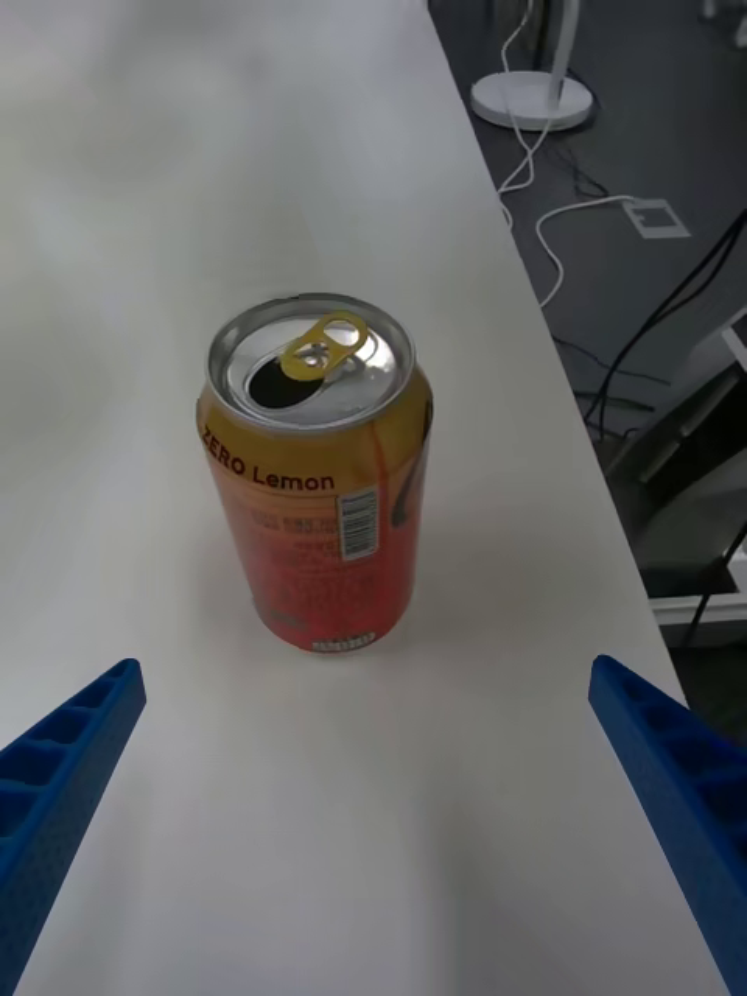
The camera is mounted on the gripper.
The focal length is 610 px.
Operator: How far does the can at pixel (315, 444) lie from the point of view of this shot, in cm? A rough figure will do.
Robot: roughly 15 cm
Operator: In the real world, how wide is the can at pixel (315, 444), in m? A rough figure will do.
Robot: roughly 0.06 m
